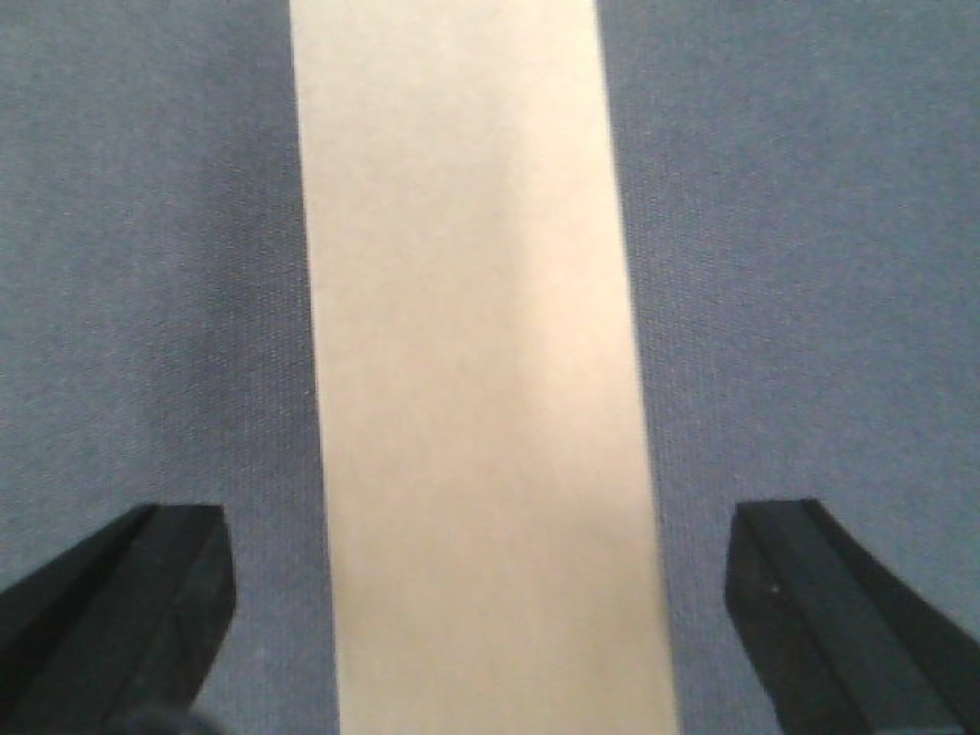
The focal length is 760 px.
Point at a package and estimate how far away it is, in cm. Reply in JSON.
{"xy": [475, 383], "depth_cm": 12.0}
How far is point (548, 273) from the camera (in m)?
0.12
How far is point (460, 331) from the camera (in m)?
0.12
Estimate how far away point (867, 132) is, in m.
0.28
